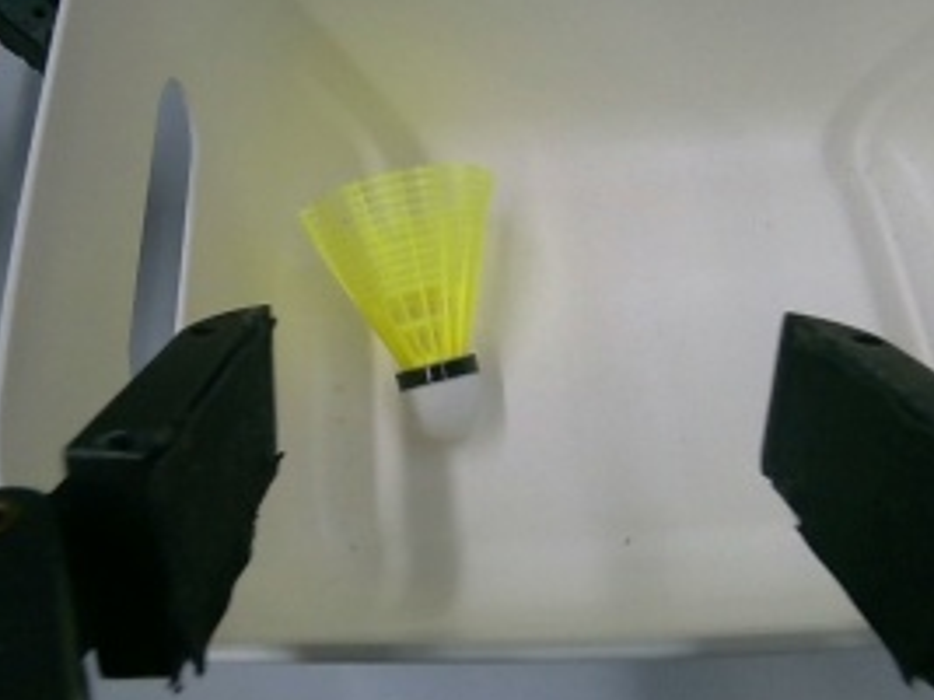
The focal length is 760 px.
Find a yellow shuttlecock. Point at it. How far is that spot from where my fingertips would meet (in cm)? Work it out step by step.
Where the fingertips would meet: at (506, 359), depth ≈ 11.2 cm
Yellow shuttlecock: at (393, 229), depth ≈ 24.3 cm
Ahead = object depth − fingertip depth = 24.3 − 11.2 = 13.1 cm
Right of the fingertips ≈ -2.5 cm
Down from the fingertips ≈ -3.2 cm
Straight-line distance = √(ahead² + right² + down²) = √(13.1² + (-2.5)² + (-3.2)²) = 13.7 cm
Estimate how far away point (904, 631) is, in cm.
7.5
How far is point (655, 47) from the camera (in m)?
0.254
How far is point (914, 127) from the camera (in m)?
0.267
